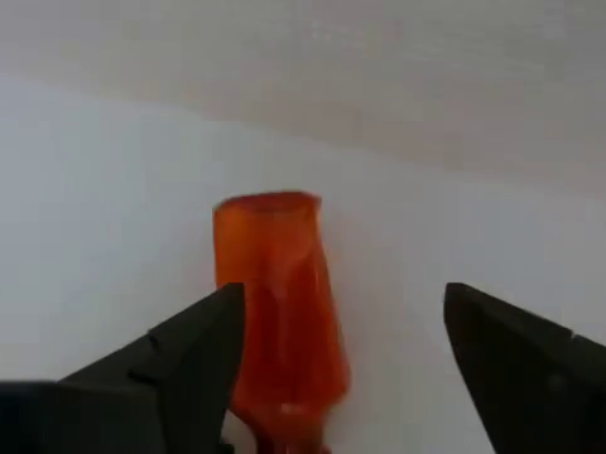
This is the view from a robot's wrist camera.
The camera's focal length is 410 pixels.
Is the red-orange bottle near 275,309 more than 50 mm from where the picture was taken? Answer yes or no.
yes
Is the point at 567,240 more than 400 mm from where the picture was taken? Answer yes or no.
no
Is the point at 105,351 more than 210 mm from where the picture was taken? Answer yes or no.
no
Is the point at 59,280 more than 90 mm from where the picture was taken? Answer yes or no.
yes
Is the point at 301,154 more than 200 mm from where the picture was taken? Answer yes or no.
no
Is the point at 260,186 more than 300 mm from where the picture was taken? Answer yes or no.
no
